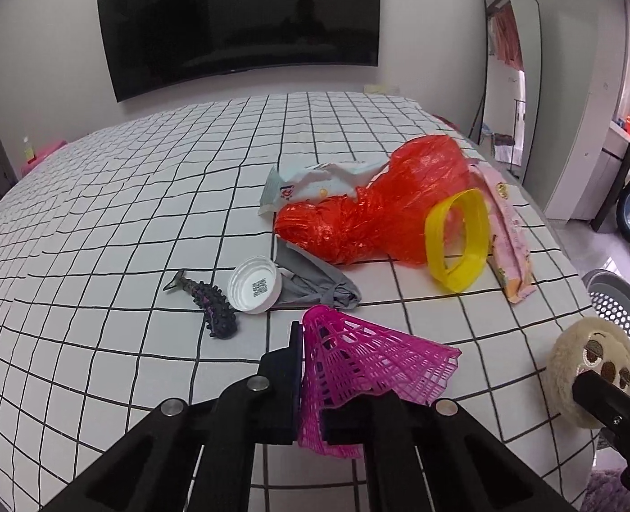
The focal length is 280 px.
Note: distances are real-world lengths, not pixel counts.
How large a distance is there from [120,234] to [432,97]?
1570 millimetres

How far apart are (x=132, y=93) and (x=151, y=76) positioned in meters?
0.16

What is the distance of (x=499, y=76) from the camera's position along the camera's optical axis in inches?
77.08

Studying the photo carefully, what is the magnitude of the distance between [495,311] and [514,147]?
3.95 meters

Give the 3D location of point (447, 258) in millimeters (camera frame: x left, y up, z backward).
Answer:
(-112, -2, -214)

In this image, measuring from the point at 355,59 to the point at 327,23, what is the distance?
23.0cm

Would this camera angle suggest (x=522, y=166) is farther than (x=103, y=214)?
Yes

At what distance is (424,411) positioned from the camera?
70 millimetres

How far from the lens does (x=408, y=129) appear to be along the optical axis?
41.1 cm

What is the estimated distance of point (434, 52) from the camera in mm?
1045

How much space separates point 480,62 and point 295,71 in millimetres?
1030

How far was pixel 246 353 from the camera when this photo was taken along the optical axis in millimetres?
161

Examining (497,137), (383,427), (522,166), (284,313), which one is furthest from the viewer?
(497,137)

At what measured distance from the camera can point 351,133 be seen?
0.39m

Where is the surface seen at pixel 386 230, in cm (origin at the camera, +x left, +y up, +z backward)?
(-5.0, 1.8, -18.7)

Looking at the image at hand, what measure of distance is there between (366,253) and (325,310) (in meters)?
0.09

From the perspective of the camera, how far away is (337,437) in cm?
6.5

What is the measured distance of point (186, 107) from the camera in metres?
0.59

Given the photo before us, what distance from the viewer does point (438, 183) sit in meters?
0.17

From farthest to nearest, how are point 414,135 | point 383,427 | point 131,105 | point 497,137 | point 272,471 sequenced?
point 497,137, point 131,105, point 414,135, point 272,471, point 383,427

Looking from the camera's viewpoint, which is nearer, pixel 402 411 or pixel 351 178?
pixel 402 411

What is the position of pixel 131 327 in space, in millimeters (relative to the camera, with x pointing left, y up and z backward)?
(138, -53, -170)

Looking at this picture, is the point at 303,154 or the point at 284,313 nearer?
the point at 284,313
